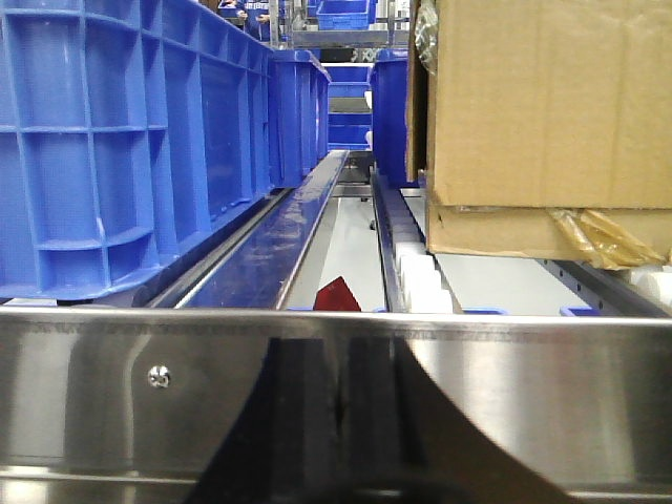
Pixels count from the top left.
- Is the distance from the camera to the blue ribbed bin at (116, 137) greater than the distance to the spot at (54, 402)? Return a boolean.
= True
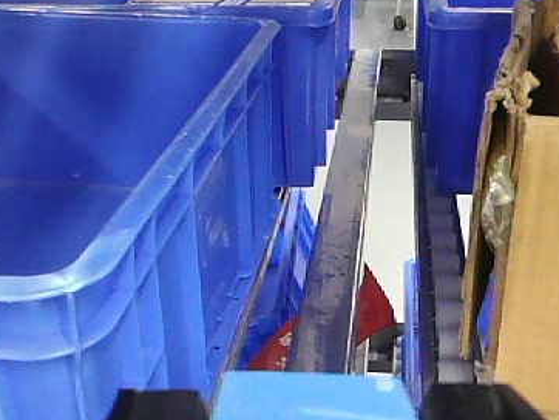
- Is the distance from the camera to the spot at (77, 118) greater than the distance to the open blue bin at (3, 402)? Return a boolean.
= True
